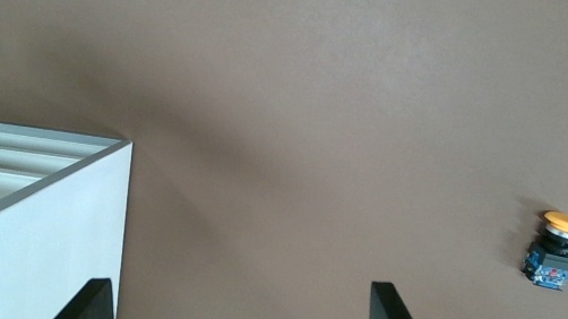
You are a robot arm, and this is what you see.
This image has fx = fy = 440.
Q: Give me the side offset to the orange-yellow-capped button, measured from the fingertips. Answer in centimeters. Round it.
A: Right 32 cm
Q: Is the orange-yellow-capped button beyond where the jaws end up after a 20 cm advance along their pointing direction?
A: Yes
